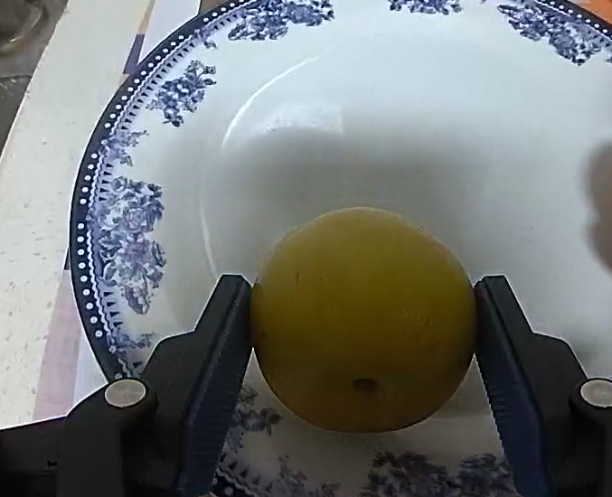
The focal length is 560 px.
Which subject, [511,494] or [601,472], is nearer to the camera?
[601,472]

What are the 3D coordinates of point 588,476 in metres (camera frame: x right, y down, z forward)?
(0.038, 0.034, 0.066)

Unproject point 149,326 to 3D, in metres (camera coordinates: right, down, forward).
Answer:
(-0.040, 0.021, 0.140)

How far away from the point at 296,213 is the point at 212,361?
0.252 feet

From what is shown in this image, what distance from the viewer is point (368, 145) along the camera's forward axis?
175 mm

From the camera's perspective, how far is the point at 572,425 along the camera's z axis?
7.3cm

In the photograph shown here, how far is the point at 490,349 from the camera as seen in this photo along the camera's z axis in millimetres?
101

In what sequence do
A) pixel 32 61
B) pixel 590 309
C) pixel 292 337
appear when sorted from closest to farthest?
pixel 292 337, pixel 590 309, pixel 32 61

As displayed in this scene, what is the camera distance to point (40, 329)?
5.98 inches

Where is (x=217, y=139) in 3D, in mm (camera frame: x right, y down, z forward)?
(-29, -34, 176)

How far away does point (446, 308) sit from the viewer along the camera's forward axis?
103 millimetres

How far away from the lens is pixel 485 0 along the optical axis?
202 millimetres

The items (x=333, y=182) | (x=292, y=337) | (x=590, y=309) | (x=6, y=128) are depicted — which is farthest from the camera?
(x=6, y=128)

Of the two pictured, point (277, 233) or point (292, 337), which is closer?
point (292, 337)

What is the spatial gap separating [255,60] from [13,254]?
0.110m

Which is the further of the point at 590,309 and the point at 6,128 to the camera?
the point at 6,128

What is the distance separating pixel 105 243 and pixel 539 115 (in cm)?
14.8

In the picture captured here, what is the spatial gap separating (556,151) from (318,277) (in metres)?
0.111

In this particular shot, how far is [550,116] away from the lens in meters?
0.178

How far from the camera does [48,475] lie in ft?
0.236

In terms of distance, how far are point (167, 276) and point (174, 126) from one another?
55 mm

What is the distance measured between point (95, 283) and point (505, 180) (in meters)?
0.126

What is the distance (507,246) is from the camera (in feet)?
0.506
